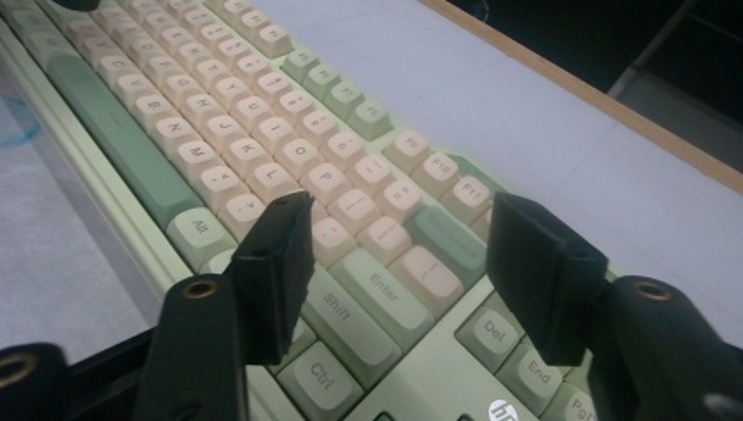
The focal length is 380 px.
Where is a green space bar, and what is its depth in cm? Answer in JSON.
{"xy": [165, 197], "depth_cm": 14.5}
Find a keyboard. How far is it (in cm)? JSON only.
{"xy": [202, 118], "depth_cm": 17.7}
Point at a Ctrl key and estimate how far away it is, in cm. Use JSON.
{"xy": [316, 379], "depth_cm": 11.5}
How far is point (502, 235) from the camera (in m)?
0.09
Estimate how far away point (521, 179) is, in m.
0.25
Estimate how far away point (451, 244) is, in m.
0.15
